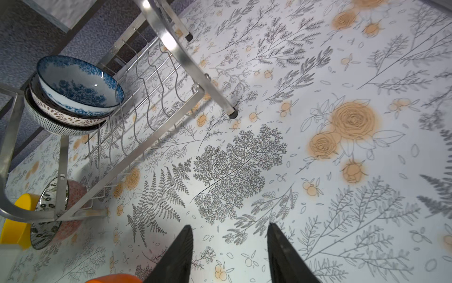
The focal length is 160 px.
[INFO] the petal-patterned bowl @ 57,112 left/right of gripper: left
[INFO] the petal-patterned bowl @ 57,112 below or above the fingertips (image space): above
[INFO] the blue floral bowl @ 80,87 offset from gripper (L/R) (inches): 12 left
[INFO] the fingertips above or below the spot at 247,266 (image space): above
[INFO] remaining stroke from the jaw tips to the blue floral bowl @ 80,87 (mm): 264
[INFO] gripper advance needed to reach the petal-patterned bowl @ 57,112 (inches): 7
